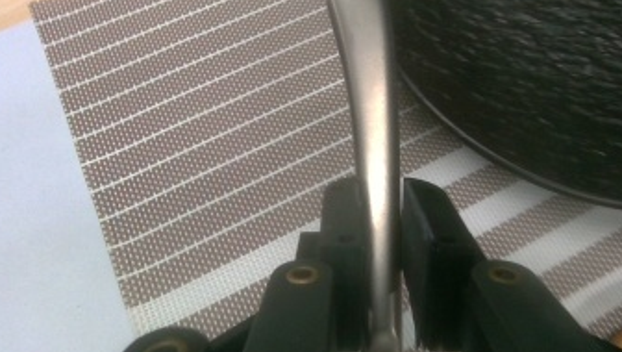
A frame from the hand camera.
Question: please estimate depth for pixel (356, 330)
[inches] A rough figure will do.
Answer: 3 in

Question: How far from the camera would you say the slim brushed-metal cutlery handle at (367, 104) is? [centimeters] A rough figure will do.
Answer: 10 cm

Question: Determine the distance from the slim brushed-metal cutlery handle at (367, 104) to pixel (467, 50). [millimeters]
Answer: 85 mm

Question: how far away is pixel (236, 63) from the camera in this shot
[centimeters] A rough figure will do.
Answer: 18 cm

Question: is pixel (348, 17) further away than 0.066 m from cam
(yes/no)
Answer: Yes

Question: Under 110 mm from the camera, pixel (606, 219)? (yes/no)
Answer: No

